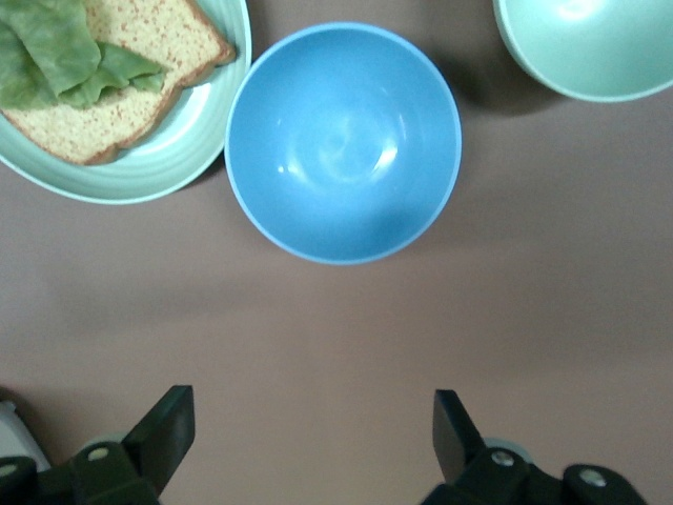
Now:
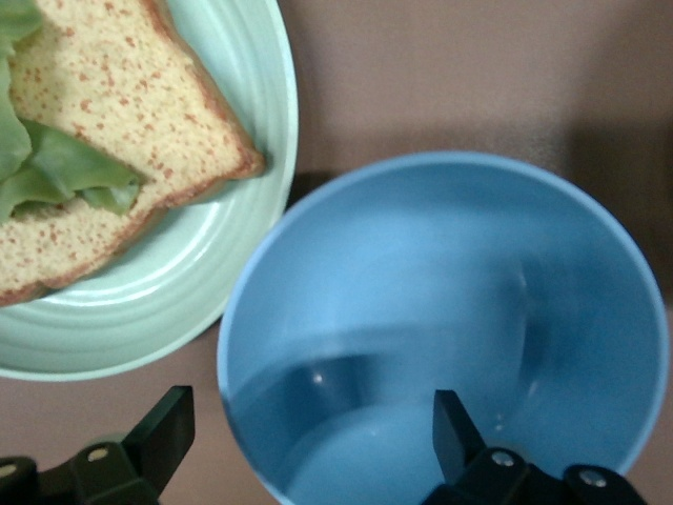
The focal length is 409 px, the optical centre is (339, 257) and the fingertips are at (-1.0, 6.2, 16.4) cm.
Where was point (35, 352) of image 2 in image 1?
[119, 191]
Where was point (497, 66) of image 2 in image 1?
out of view
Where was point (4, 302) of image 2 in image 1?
[97, 159]
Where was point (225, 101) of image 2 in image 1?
[205, 14]
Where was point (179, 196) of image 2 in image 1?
[188, 77]
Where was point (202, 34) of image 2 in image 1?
out of view
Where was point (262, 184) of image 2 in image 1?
[236, 66]
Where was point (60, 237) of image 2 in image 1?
[123, 113]
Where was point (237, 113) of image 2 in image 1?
[213, 21]
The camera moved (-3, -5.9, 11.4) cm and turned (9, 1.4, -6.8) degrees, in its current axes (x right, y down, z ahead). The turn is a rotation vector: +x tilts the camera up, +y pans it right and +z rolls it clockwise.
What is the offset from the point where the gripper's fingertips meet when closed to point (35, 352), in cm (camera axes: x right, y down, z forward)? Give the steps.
In image 1: (119, 191)
Lens distortion: small
Corrected for the turn = (119, 191) rotated by (-9, -1.4, 6.8) degrees = (116, 229)
Disparity in y = 229 - 352 = -123 px
Pixels from centre = 229 - 257 = -28 px
Depth = (focal length * move down - pixels from centre * move ahead) / disparity = (409 * (-5.9) - (-28) * 11.4) / (-123) = (-2413.1 - (-319.2)) / (-123) = -2093.9 / (-123) = 17.0 cm
Right of the camera: about -12.8 cm
Down from the camera: about 4.0 cm
Offset = (right, down, depth) - fingertips = (-12.8, 4.0, 17.0) - (-1.0, 6.2, 16.4) = (-11.8, -2.2, 0.6) cm
Between the fingers? no
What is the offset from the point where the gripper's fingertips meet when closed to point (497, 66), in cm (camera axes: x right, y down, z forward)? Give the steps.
In image 1: out of view, so can't triangulate
Estimated depth: about 15.6 cm
Right of the camera = (x - centre x) * depth / focal length = (497 - 339) * 15.6 / 409 = 6.0 cm
Down from the camera = (y - centre y) * depth / focal length = (66 - 257) * 15.6 / 409 = -7.3 cm
Offset = (right, down, depth) - fingertips = (6.0, -7.3, 15.6) - (-1.0, 6.2, 16.4) = (7.0, -13.5, -0.8) cm
Between the fingers? no
